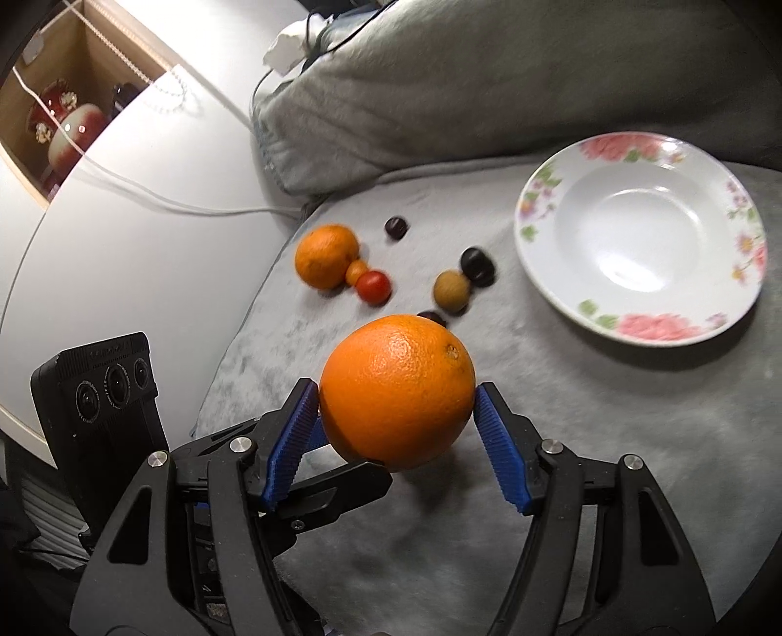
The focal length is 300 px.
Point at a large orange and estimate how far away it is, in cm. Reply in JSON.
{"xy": [396, 386], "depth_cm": 9.7}
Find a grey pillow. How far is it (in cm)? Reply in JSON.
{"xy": [488, 78], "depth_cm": 18.7}
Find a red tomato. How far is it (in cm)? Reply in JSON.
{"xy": [373, 286], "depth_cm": 25.3}
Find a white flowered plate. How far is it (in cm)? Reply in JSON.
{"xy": [640, 235], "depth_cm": 14.5}
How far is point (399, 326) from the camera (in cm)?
11.2
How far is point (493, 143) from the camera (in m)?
0.257
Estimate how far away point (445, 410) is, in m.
0.099
